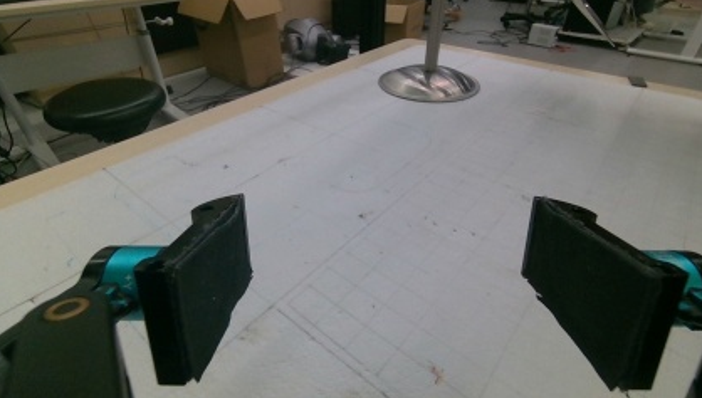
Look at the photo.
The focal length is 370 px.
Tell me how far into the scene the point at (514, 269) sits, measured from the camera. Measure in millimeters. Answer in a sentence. Along the camera's viewing axis, the point at (514, 269) is 256 millimetres out.
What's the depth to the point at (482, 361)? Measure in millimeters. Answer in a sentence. From where the picture was taken, the point at (482, 361) is about 202 millimetres away.
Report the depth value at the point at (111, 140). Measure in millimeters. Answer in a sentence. The point at (111, 140) is at a depth of 1042 millimetres.
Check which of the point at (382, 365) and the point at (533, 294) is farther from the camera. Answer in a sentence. In this photo, of the point at (382, 365) and the point at (533, 294), the more distant one is the point at (533, 294).
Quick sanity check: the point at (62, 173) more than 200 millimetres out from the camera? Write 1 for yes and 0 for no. 1
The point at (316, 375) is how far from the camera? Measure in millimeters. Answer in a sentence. The point at (316, 375) appears at a camera distance of 196 millimetres.
